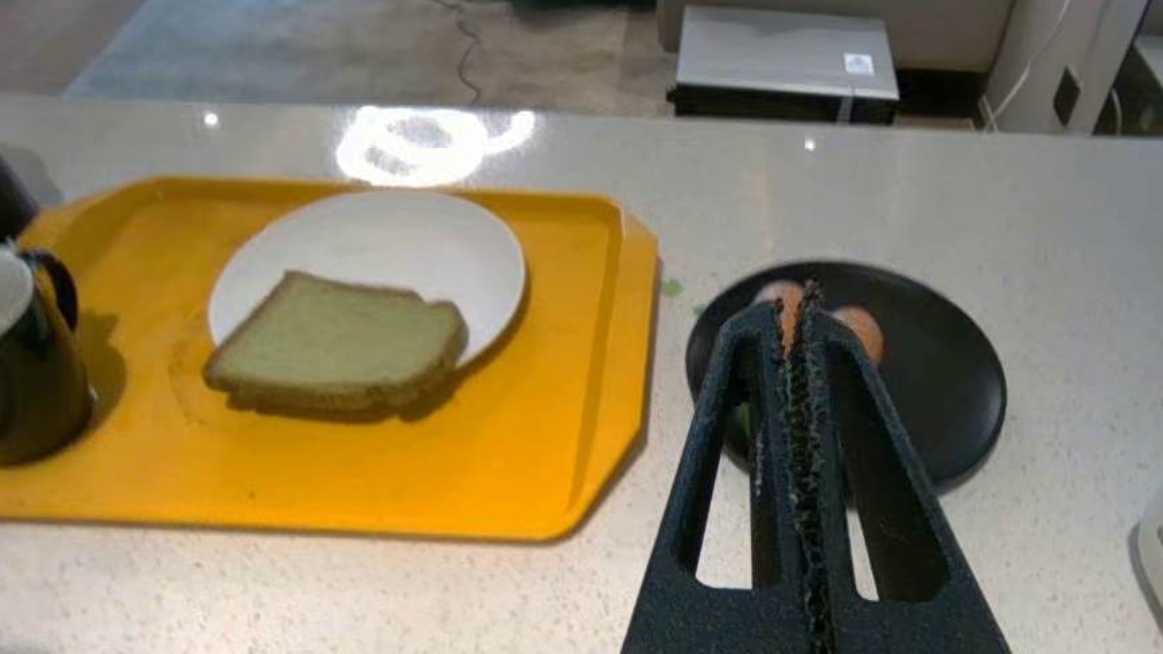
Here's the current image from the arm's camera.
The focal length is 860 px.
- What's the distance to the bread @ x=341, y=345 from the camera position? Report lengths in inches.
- It's about 21.0 inches away.
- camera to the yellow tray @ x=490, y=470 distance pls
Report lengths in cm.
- Its depth is about 51.8 centimetres.
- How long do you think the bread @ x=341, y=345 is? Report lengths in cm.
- I'd say 14.1 centimetres.
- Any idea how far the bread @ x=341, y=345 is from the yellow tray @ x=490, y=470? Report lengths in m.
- They're about 0.124 metres apart.
